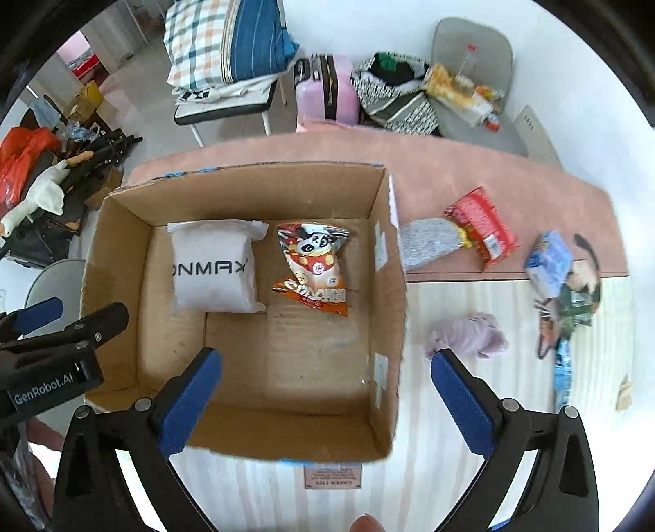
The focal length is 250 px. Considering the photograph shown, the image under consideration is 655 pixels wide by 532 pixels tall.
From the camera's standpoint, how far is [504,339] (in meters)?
0.240

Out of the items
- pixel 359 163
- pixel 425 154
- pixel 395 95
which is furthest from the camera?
pixel 395 95

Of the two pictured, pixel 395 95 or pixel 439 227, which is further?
pixel 395 95

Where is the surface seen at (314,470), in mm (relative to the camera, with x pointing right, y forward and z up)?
(-16, 253, -244)

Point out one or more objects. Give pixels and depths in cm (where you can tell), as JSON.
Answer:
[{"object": "white pouch", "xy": [213, 268], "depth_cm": 24.5}, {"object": "orange panda snack bag", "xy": [315, 269], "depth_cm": 25.5}, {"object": "blue pack", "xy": [550, 262]}, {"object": "grey pouch", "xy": [430, 243], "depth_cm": 27.6}, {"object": "red packet", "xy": [483, 228], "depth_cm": 28.3}, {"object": "lilac plush", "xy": [470, 334], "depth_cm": 24.4}]

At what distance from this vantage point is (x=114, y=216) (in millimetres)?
234

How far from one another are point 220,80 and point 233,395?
1008 millimetres

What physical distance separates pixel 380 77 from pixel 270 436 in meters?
1.094

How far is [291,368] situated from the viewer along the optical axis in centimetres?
27.4

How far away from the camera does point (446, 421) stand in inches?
10.31

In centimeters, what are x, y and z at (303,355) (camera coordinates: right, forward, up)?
(-2.6, 27.8, -8.8)

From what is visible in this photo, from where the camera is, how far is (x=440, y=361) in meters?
0.101

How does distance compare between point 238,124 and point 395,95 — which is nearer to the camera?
point 395,95

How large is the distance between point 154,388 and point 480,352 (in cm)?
43.0

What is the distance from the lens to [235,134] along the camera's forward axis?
1.211 m

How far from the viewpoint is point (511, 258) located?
304mm

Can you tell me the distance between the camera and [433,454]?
252 mm

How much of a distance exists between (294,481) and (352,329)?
0.221m
